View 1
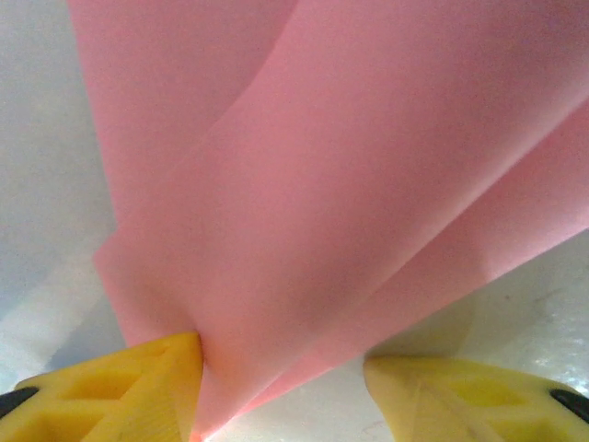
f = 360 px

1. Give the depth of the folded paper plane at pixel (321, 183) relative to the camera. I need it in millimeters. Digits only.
54
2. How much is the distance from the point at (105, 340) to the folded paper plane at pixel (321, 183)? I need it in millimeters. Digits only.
87
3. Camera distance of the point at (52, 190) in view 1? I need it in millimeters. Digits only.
65
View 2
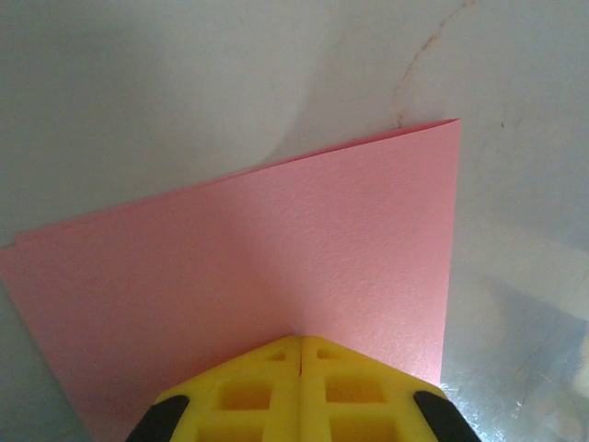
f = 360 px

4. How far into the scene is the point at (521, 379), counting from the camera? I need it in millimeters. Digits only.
182
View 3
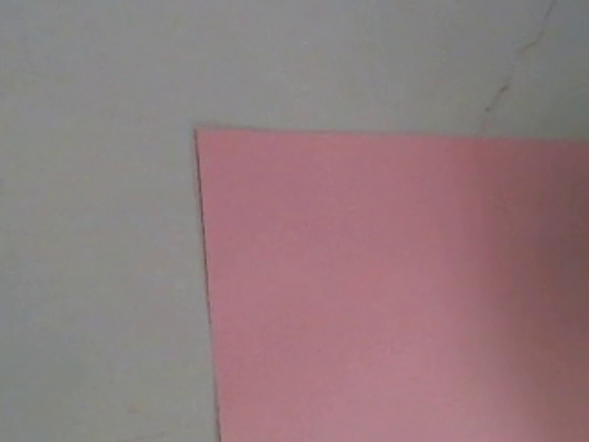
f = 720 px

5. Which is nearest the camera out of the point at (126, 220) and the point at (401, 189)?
point at (126, 220)
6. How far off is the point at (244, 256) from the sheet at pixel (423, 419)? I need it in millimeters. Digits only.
79
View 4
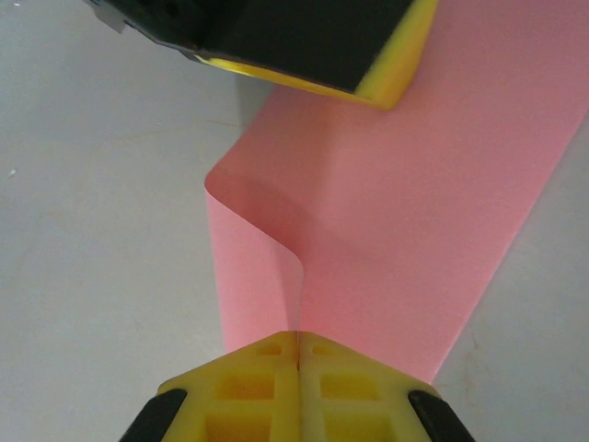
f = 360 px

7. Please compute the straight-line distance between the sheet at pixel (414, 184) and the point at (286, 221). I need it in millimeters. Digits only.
44
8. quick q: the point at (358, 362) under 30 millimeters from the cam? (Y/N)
N
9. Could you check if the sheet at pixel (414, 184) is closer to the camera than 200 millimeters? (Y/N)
Y
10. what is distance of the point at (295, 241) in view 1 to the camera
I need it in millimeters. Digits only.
62
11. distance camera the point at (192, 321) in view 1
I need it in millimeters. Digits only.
86
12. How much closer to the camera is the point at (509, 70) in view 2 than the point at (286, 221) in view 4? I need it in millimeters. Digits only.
27
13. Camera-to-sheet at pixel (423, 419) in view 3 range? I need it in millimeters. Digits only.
207
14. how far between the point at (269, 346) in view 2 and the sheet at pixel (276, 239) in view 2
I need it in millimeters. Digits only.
25
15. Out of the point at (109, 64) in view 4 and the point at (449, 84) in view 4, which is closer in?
point at (449, 84) in view 4
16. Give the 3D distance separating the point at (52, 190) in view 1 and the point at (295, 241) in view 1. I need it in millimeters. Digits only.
45
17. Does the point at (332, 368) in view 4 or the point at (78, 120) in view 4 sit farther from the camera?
point at (78, 120) in view 4
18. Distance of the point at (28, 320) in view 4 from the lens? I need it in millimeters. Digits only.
169
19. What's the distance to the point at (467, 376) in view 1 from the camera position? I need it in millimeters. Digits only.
69
